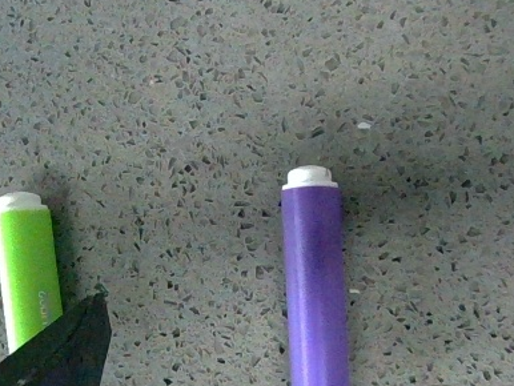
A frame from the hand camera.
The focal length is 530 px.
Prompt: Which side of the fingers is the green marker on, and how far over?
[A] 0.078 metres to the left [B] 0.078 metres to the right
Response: A

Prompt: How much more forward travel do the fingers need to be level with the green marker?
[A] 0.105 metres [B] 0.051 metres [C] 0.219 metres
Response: B

